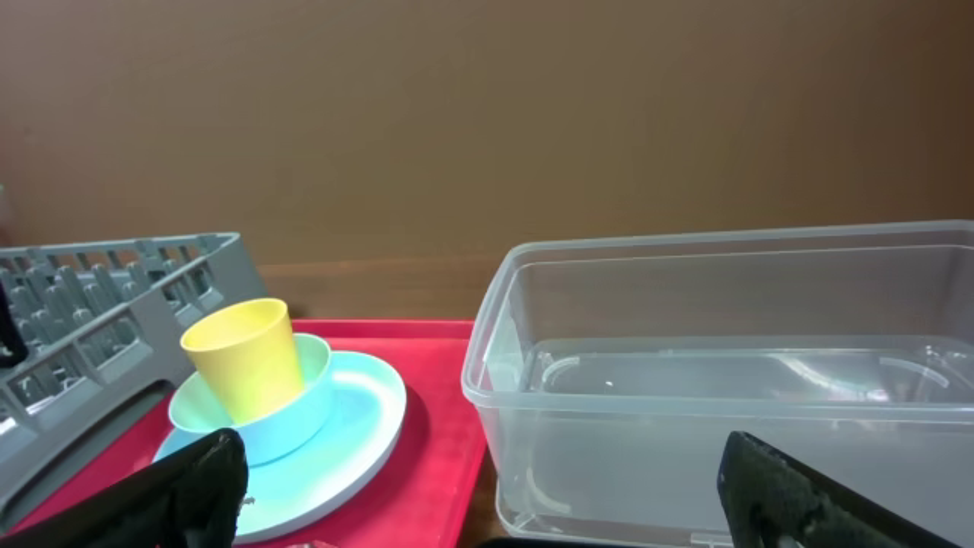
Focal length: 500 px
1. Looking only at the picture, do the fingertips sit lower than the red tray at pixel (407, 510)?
No.
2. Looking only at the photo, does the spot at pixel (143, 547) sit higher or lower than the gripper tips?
In the photo, the spot at pixel (143, 547) appears lower than the gripper tips.
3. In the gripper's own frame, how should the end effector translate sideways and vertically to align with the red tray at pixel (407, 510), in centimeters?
The in-plane displacement from the gripper axis to the red tray at pixel (407, 510) amounts to 4.7 centimeters left and 18.6 centimeters down.
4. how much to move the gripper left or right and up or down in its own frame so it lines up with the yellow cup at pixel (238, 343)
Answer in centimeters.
The in-plane displacement from the gripper axis to the yellow cup at pixel (238, 343) amounts to 16.6 centimeters left and 11.0 centimeters down.
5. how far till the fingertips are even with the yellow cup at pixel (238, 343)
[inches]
The yellow cup at pixel (238, 343) is 8.2 inches ahead.
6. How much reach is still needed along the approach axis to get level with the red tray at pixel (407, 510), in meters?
About 0.141 meters along the axis.
